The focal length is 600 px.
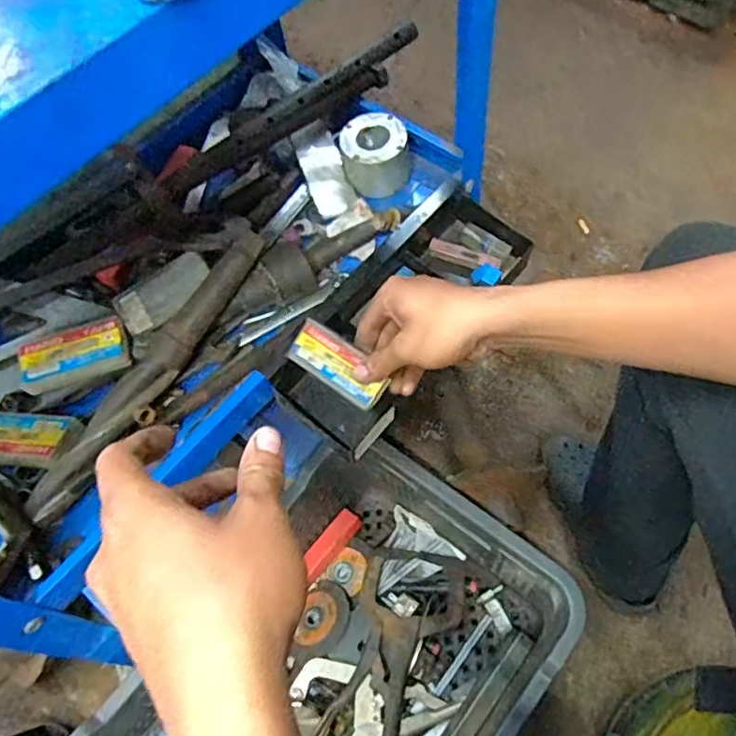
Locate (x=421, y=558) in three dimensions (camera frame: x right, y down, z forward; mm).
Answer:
(76, 268, 812)

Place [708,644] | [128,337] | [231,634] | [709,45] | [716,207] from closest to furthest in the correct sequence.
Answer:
1. [231,634]
2. [128,337]
3. [708,644]
4. [716,207]
5. [709,45]

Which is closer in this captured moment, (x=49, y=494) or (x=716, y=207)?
(x=49, y=494)

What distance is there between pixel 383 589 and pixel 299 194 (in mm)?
512

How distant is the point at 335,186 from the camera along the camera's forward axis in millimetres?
729

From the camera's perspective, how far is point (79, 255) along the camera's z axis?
0.663 metres

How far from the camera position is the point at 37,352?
60.3 cm

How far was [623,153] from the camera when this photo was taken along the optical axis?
121.9cm

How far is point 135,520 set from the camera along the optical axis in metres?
0.236

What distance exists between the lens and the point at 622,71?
4.276 ft

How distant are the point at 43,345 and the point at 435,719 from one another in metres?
0.598

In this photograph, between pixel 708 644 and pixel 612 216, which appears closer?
pixel 708 644

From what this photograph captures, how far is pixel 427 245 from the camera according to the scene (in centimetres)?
68.4

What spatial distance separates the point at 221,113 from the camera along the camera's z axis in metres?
0.766

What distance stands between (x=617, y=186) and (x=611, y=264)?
0.550 feet

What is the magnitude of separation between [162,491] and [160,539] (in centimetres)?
2.6

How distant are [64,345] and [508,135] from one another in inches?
38.40

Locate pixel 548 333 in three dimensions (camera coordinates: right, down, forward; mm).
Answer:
(125, -21, 408)

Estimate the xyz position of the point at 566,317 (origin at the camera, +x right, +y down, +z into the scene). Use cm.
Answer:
(13.5, -3.1, 40.0)

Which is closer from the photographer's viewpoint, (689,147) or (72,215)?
(72,215)

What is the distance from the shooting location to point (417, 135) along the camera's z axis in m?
0.709

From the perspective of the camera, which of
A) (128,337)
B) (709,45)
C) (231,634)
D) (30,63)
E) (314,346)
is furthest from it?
(709,45)

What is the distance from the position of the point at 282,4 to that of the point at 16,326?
17.21 inches
